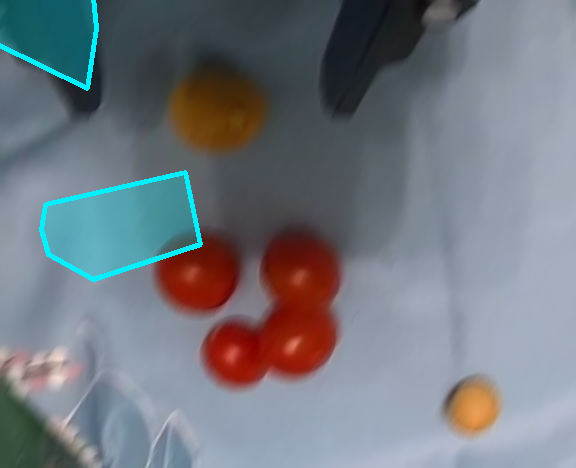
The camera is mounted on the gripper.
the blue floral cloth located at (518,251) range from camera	0.175 meters
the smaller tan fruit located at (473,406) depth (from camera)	0.202 meters
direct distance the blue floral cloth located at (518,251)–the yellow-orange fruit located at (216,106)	0.129 meters
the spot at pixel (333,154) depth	0.155 meters
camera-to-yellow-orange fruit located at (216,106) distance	0.127 meters
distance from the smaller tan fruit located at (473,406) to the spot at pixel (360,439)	0.065 meters
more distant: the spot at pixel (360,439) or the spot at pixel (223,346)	The spot at pixel (360,439)
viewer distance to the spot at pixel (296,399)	0.220 meters
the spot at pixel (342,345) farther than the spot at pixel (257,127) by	0.066 meters
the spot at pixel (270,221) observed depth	0.169 meters
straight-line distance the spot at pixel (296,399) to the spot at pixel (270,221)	0.099 meters
